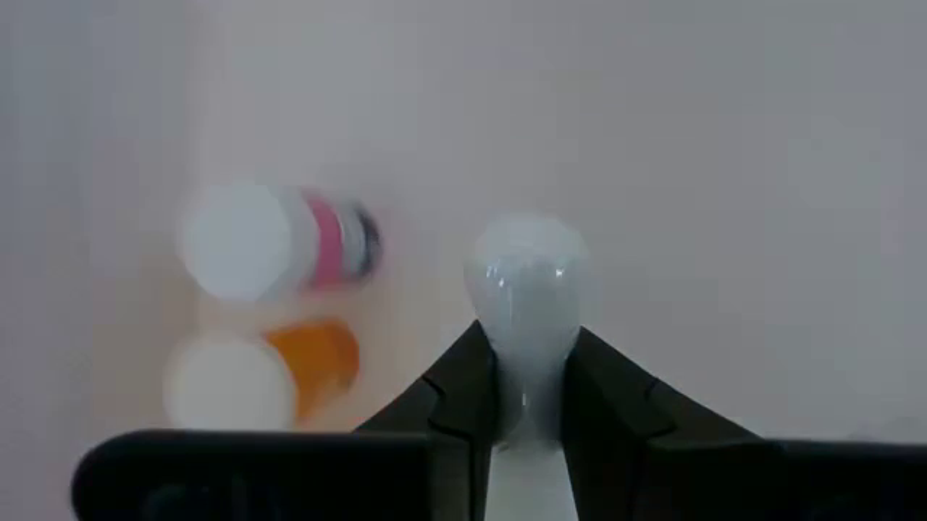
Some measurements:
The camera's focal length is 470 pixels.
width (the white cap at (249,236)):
4.4 centimetres
